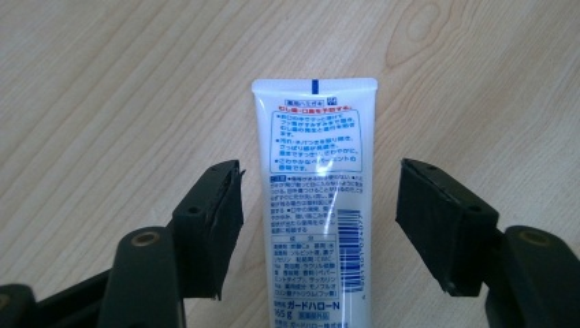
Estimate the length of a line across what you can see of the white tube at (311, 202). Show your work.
True size ≈ 4.6 cm
Opposite edges: (266, 202), (371, 202)
Size in the image = 371 − 266 = 105 px
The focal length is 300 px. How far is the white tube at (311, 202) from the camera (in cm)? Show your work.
Distance from the camera = focal length × true size / size in the image = 300 × 4.6 / 105 = 13.1 cm
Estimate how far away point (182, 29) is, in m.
0.16
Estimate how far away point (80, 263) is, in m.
0.15
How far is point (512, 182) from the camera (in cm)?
14.6
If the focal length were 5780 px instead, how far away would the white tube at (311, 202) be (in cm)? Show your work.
Distance from the camera = focal length × true size / size in the image = 5780 × 4.6 / 105 = 253.2 cm
